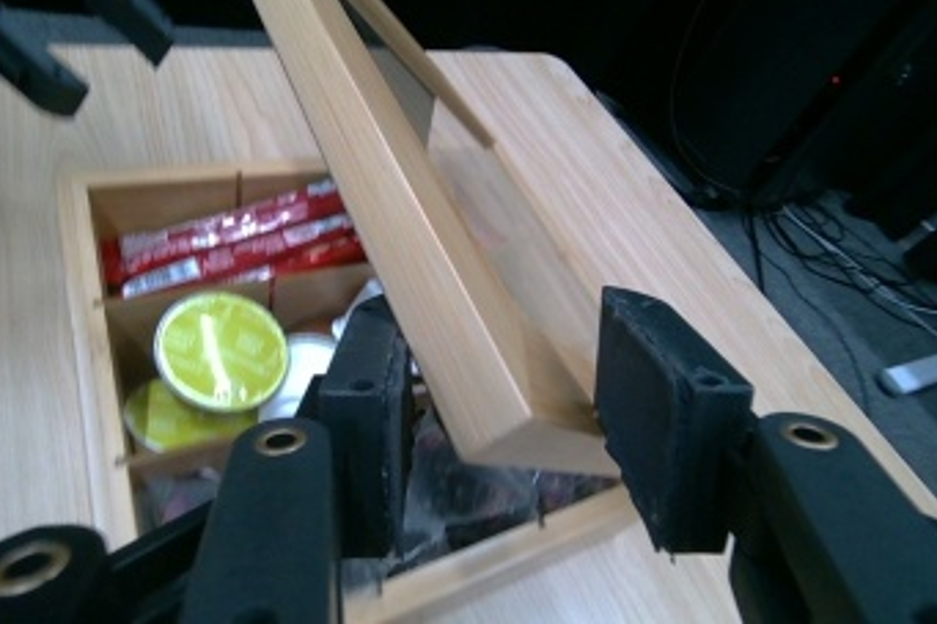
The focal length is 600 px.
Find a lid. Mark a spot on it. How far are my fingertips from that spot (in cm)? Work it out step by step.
Where the fingertips would meet: at (502, 329), depth ~ 11.2 cm
Lid: at (218, 344), depth ~ 24.4 cm
Forward = object depth - fingertip depth = 24.4 - 11.2 = 13.2 cm
Right of the fingertips ~ -10.6 cm
Down from the fingertips ~ 1.4 cm
Straight-line distance = sqrt(forward**2 + right**2 + down**2) = sqrt(13.2**2 + (-10.6)**2 + 1.4**2) = 17.0 cm
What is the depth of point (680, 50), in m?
1.474
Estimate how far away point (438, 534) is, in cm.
23.3
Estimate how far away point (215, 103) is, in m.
0.442
